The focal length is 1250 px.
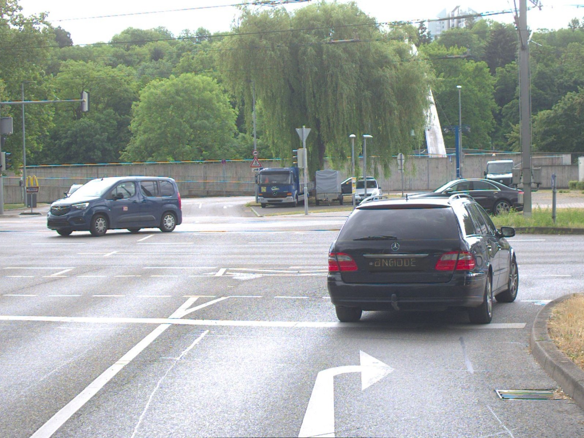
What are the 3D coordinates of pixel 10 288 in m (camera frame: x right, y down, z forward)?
(-4.68, 1.14, 20.78)

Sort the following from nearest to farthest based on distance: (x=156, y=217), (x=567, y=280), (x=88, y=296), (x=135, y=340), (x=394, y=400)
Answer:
(x=394, y=400) < (x=135, y=340) < (x=88, y=296) < (x=567, y=280) < (x=156, y=217)

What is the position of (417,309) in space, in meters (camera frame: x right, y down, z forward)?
(1.35, 0.97, 13.46)

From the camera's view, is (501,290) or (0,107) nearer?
(501,290)

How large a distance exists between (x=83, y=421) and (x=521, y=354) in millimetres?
5131

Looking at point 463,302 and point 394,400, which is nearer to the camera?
point 394,400

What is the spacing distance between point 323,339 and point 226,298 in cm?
494

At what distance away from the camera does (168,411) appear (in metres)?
8.94

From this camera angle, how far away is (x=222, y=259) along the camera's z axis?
1070 inches

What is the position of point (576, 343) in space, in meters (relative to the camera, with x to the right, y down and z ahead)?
(2.70, 1.18, 11.91)

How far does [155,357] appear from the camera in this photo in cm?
1193

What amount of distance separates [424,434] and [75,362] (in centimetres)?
433

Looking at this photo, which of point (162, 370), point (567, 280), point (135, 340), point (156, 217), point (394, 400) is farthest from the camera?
point (156, 217)

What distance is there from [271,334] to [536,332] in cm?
291

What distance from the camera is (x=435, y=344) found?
1295cm

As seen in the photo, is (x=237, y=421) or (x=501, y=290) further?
(x=501, y=290)

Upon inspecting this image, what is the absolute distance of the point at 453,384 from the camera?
34.2 feet

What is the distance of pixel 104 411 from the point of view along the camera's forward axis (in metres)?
8.83

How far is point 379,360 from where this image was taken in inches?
464

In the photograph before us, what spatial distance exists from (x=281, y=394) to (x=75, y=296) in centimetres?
958

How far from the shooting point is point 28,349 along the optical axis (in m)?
12.4

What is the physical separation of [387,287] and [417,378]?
300 cm

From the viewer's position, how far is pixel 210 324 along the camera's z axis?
1491cm
